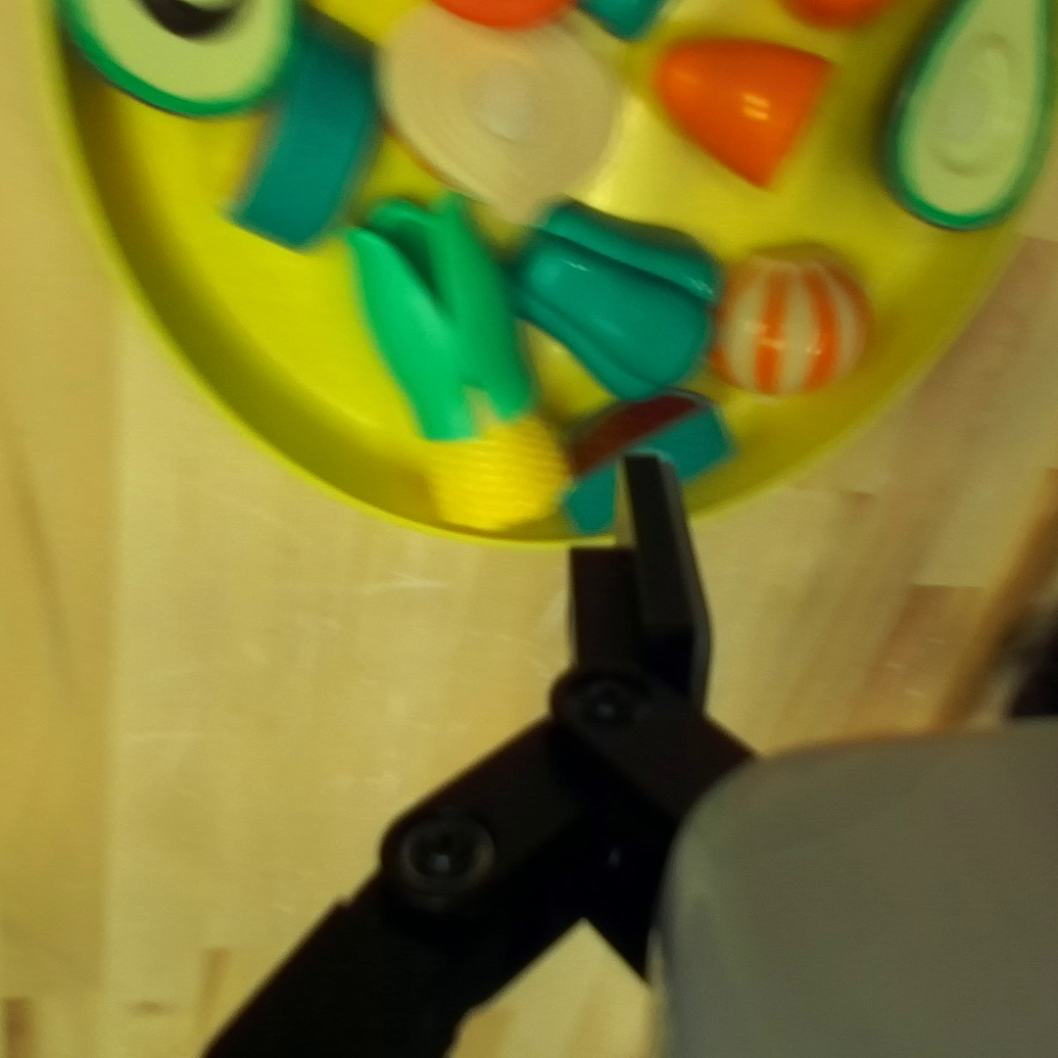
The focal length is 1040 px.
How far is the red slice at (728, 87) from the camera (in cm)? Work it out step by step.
Actual size ≈ 3.9 cm
Edge pixels: (665, 53), (804, 129)
Apparent size = √((804 - 665)² + (129 - 53)²) = 158 px
Depth = focal length × actual size / apparent size = 1040 × 3.9 / 158 = 25.7 cm
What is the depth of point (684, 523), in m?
0.126
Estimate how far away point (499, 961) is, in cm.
9.5
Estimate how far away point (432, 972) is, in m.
0.086
